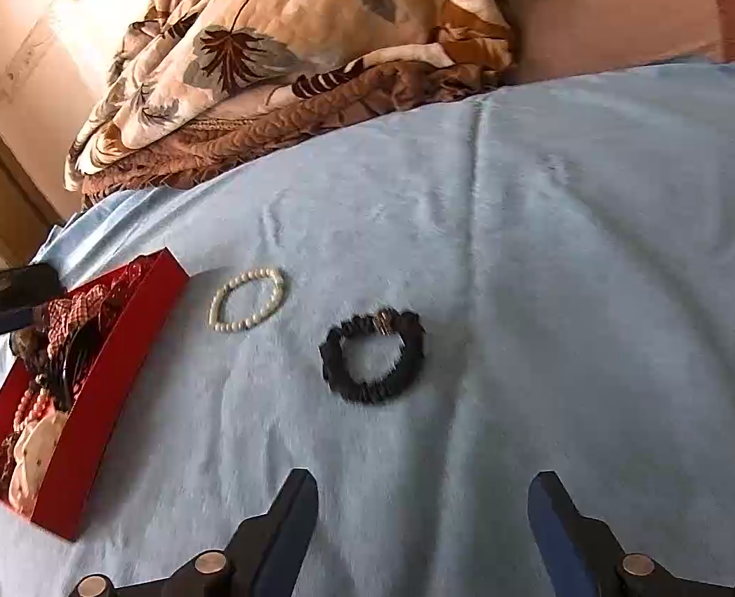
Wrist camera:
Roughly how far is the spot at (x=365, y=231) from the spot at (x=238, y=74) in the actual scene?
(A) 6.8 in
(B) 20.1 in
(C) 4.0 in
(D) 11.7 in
(D)
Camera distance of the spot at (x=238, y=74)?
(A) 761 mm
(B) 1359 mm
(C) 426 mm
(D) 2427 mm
(C)
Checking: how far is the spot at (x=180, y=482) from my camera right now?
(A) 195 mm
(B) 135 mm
(A)
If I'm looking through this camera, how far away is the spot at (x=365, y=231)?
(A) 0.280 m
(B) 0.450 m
(A)
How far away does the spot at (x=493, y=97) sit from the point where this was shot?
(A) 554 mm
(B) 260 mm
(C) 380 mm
(C)
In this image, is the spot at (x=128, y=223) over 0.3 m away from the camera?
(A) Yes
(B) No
(A)
